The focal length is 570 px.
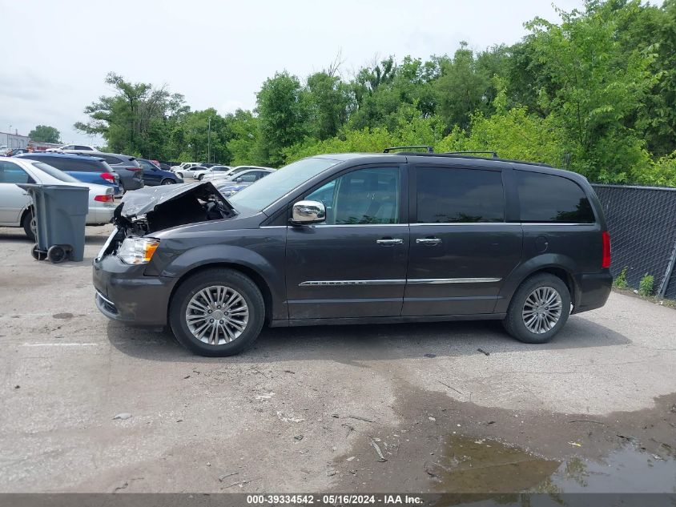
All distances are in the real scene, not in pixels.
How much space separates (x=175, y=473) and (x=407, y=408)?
6.10 ft

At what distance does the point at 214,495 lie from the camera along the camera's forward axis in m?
3.19

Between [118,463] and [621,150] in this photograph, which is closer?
[118,463]

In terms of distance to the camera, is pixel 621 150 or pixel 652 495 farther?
pixel 621 150

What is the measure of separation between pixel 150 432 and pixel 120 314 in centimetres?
159

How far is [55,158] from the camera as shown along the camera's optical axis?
14489mm

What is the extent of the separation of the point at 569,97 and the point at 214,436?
34.5 feet

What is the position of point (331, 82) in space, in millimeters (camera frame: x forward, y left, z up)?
(39344, 417, 11834)

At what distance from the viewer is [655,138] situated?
2527cm

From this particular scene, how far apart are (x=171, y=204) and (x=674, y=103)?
24974 millimetres

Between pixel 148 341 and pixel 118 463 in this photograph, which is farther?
pixel 148 341

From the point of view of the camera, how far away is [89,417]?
156 inches

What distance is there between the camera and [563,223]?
6279 millimetres

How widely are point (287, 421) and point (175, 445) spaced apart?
0.81m

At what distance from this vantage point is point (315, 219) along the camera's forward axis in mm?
5211

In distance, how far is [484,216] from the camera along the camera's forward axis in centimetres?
594

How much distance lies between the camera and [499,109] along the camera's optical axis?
48.5 feet

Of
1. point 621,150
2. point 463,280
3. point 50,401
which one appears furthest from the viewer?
point 621,150

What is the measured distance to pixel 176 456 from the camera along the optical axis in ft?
11.7

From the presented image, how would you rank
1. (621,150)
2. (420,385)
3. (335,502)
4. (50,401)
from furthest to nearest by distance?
1. (621,150)
2. (420,385)
3. (50,401)
4. (335,502)

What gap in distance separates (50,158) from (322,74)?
93.5ft

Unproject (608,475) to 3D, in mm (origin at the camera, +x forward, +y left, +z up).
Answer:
(3710, -1768, -1451)

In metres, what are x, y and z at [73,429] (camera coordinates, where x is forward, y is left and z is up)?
(3.79, 1.77, -1.18)
